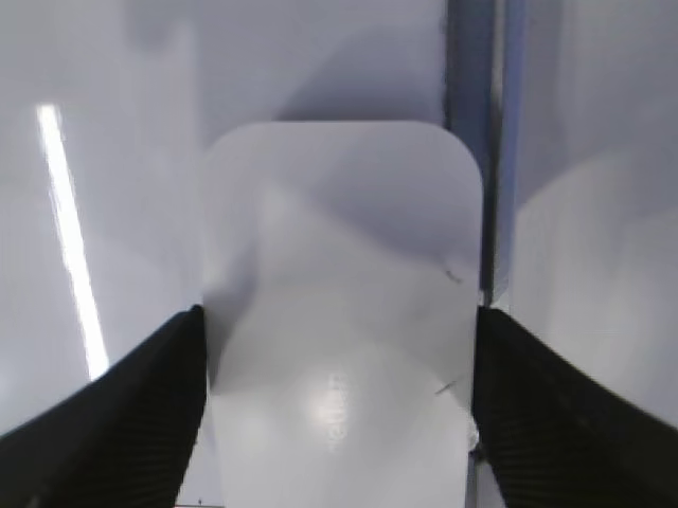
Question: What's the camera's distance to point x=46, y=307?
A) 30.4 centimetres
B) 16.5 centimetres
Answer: B)

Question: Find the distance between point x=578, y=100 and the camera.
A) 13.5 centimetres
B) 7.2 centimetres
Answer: A)

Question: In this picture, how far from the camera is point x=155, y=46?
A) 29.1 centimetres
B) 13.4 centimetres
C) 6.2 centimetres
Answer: B)

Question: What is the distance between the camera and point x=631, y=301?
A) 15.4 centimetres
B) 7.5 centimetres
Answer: A)

